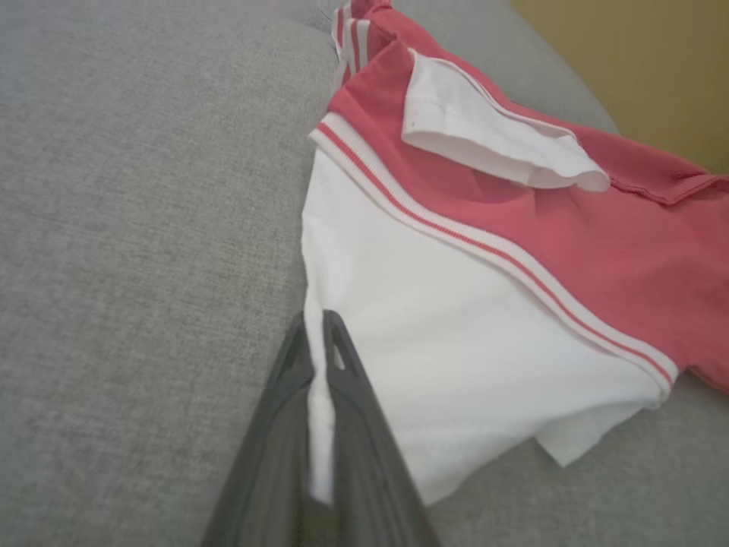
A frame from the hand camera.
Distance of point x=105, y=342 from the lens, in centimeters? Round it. 8 cm.
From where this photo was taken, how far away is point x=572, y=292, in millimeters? 158 mm.
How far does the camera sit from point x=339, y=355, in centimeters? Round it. 9 cm.
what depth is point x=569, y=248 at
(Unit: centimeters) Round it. 18 cm.
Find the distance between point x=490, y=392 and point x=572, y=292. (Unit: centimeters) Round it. 7 cm.
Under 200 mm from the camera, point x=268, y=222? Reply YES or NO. YES.
